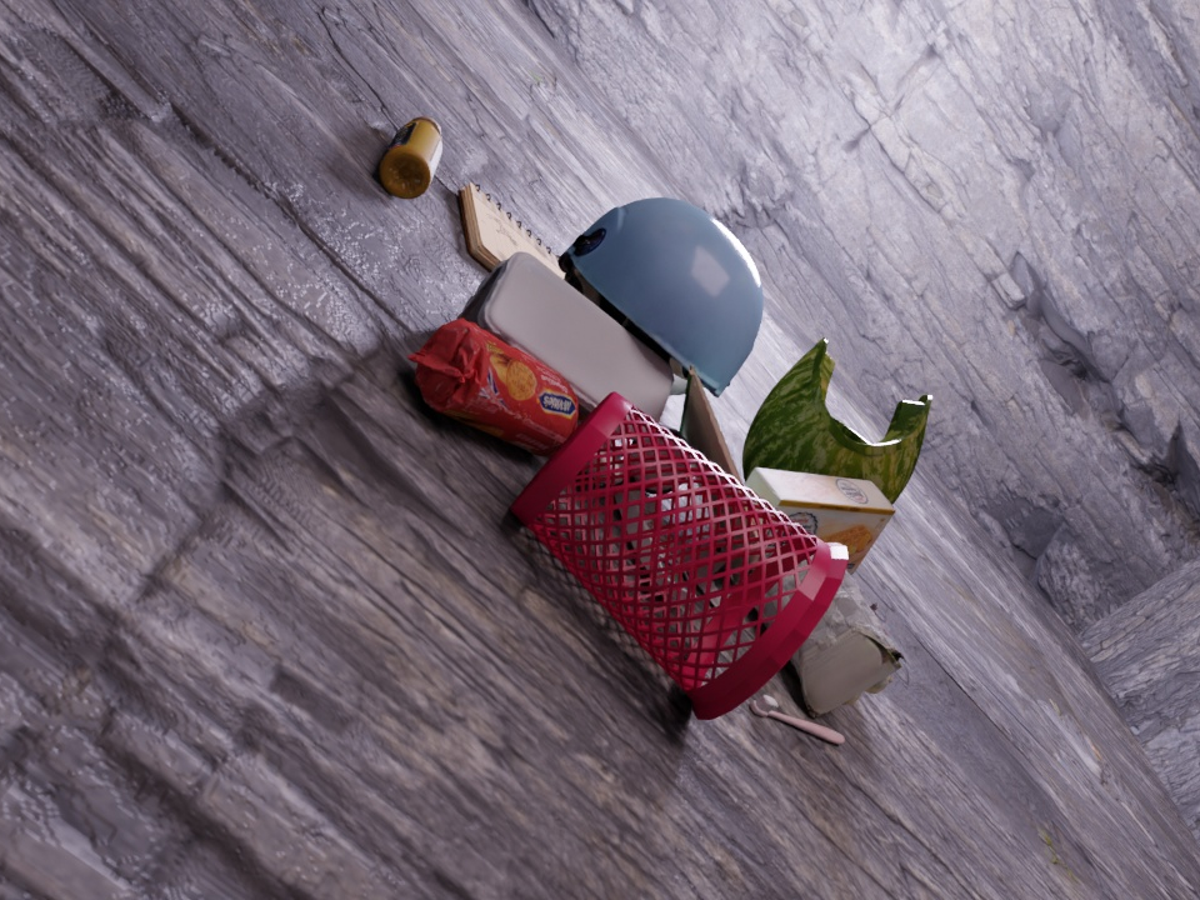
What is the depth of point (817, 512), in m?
1.292
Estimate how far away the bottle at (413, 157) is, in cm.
124.4
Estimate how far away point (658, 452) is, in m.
1.157
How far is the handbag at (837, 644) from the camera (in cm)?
122.4
